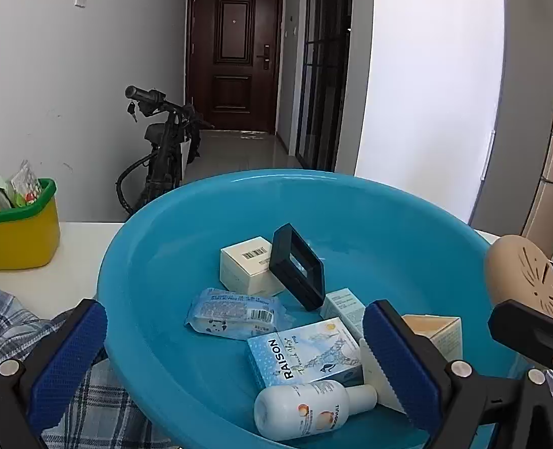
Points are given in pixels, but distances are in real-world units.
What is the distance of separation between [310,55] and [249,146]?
4.258ft

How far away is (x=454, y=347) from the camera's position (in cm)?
17.4

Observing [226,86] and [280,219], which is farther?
[226,86]

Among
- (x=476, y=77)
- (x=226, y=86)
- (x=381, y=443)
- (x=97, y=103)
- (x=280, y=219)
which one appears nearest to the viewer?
(x=381, y=443)

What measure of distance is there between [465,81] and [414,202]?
1.57 m

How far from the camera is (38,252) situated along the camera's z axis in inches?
11.58

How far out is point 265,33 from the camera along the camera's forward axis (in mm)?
3439

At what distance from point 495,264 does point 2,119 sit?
0.96 metres

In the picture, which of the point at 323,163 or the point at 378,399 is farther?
the point at 323,163

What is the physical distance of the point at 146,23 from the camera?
1.71 metres

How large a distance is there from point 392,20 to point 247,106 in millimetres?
2918

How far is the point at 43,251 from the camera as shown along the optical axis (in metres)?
0.30

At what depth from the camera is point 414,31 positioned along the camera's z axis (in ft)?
4.03

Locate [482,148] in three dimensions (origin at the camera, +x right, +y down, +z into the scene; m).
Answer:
(1.297, -0.442, 1.574)

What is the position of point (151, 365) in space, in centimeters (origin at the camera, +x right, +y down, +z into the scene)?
(-5.8, 6.9, 13.0)

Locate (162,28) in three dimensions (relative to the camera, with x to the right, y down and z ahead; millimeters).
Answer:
(-926, -1683, 2140)

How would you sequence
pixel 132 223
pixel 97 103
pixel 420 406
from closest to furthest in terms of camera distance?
pixel 420 406, pixel 132 223, pixel 97 103

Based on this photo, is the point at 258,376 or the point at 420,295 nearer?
the point at 258,376

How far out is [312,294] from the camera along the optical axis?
29.6 centimetres

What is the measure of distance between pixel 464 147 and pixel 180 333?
1.86 m

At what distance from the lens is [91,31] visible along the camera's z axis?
955mm

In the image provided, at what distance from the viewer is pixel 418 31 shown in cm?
122.7

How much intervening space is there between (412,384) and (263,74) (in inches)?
163.37
